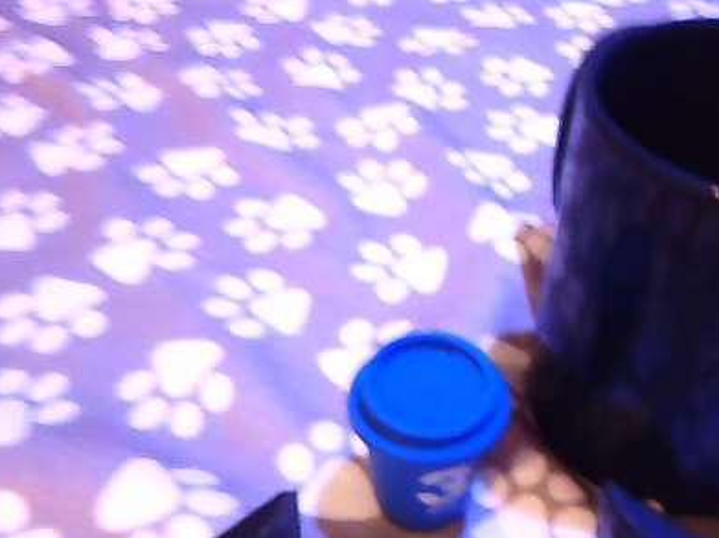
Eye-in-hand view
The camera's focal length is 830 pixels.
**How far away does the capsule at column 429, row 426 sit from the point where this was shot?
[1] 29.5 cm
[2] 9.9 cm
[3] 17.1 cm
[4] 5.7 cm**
[3]

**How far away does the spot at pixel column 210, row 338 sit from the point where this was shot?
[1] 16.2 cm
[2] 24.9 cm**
[2]

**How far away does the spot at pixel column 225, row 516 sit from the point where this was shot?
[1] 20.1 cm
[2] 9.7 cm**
[1]

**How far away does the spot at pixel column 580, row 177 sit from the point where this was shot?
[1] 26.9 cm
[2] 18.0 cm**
[2]

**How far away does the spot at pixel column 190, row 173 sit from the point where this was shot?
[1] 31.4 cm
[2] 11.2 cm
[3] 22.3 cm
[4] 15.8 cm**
[1]

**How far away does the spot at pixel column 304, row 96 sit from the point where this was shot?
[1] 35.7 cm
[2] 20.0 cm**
[1]

